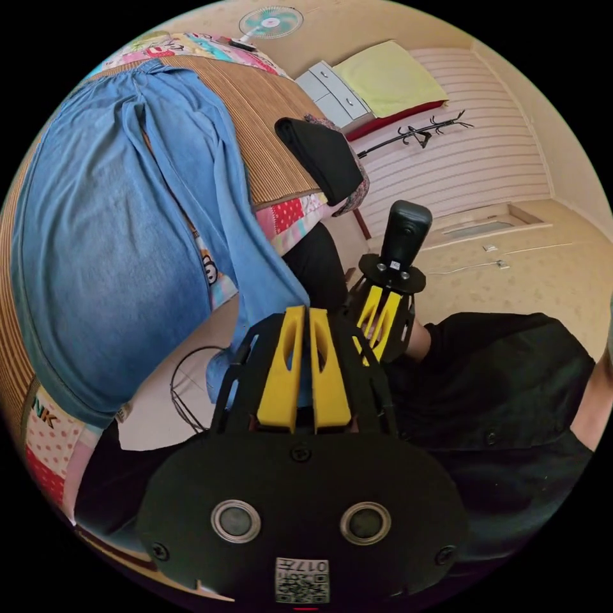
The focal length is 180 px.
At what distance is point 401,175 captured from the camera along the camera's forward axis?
1.911m

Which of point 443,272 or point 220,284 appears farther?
point 443,272

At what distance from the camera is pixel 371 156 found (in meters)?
1.888

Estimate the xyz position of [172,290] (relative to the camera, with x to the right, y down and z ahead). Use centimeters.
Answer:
(-22.1, -3.6, 24.2)

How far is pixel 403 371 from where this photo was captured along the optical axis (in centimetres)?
29.1

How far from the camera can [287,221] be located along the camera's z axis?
43.2cm

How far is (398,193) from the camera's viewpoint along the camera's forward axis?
2.141 metres

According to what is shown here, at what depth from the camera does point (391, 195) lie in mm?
2206

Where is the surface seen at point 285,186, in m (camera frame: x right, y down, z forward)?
(-0.062, -0.338, 0.407)

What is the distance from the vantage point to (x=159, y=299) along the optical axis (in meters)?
0.222

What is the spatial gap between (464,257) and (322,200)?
1.445 m

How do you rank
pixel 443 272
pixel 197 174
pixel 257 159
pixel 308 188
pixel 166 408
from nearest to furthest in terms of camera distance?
pixel 197 174 → pixel 257 159 → pixel 308 188 → pixel 166 408 → pixel 443 272

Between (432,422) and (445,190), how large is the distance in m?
3.048

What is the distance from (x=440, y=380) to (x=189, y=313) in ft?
1.493

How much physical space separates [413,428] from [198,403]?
3.311 feet

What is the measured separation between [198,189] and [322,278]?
38.8 cm

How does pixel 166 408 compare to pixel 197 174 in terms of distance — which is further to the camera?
pixel 166 408

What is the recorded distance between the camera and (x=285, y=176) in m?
0.412

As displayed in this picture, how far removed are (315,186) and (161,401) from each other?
4.046ft

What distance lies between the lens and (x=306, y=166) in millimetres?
487

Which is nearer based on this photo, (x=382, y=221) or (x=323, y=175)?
(x=323, y=175)

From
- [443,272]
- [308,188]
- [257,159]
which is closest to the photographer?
[257,159]

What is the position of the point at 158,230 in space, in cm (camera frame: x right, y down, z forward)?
(-23.5, -12.8, 20.3)
